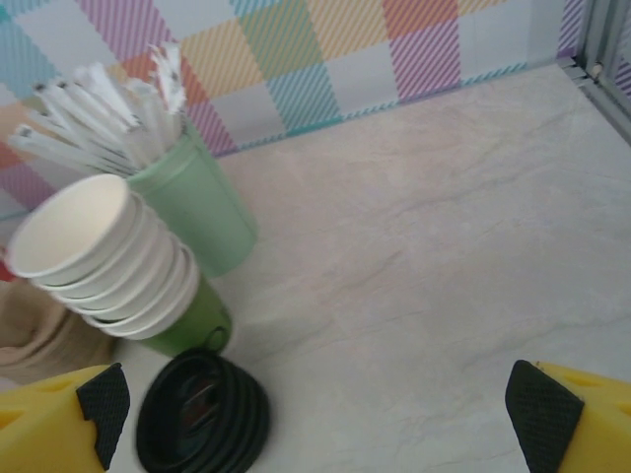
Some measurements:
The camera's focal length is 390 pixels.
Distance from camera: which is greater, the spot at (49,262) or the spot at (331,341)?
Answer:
spot at (331,341)
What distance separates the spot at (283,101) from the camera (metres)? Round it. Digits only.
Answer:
0.57
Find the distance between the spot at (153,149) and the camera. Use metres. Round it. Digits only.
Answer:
0.32
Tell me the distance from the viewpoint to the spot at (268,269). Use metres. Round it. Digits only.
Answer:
0.43
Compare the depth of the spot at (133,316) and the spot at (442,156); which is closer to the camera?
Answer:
spot at (133,316)
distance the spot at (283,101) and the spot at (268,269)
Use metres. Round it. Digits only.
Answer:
0.27
